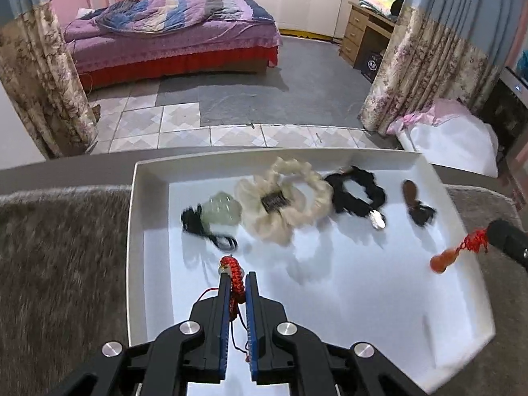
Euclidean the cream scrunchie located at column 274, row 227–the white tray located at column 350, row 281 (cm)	8.3
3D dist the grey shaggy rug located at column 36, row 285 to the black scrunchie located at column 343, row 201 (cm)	30.4
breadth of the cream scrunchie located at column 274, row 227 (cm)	5.4
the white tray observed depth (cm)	19.5
